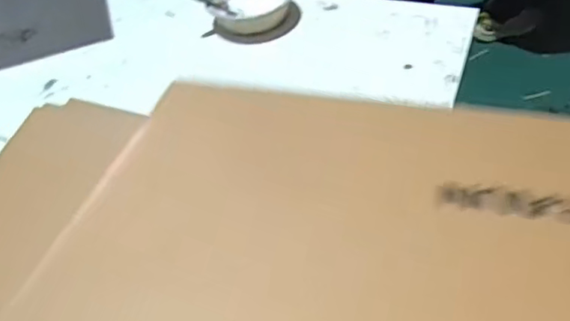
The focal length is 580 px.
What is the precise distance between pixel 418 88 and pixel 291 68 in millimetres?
276

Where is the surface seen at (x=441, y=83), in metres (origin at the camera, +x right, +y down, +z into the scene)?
(0.293, -0.144, 1.068)

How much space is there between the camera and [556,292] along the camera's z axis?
1.476 ft

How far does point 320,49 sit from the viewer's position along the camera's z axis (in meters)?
1.218

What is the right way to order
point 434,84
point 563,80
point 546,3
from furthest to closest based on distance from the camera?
point 546,3 → point 563,80 → point 434,84

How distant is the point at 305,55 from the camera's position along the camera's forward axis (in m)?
1.216

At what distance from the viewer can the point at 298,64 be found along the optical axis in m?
1.206

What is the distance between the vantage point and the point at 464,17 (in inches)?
47.98

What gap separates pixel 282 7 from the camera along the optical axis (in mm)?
1287

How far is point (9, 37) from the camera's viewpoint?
1.379 m

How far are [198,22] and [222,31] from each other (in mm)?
73

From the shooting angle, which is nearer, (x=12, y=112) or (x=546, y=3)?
(x=12, y=112)

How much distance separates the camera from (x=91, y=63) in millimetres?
1269

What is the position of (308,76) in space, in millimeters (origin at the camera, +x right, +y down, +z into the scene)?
(48, -172, 1180)

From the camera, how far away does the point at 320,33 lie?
4.090 feet

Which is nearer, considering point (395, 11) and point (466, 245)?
point (466, 245)

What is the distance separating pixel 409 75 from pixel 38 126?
25.94 inches

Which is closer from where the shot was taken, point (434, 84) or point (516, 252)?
point (516, 252)

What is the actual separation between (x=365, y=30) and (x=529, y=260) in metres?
0.838

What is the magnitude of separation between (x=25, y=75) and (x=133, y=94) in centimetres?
23.3

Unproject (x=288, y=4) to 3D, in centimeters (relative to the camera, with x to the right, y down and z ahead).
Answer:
(0.9, -35.2, 130.2)

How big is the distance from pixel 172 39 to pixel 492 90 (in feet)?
4.083

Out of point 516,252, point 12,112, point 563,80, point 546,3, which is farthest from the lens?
point 546,3
